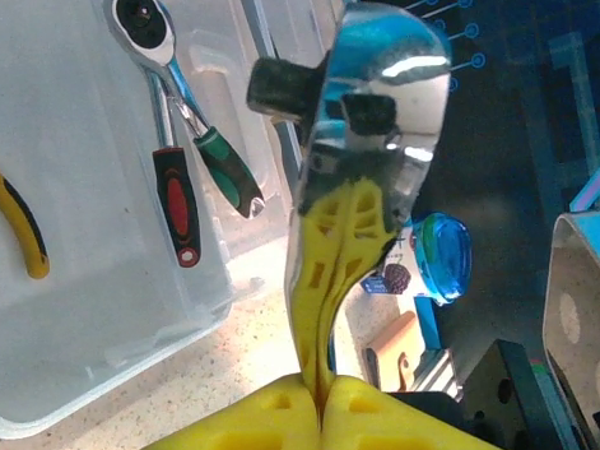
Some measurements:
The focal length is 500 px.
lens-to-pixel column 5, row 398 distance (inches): 10.9
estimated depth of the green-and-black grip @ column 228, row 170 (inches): 12.1
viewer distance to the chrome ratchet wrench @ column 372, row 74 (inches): 2.7
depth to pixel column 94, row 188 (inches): 13.2
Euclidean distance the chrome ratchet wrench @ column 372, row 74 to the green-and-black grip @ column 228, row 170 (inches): 9.7
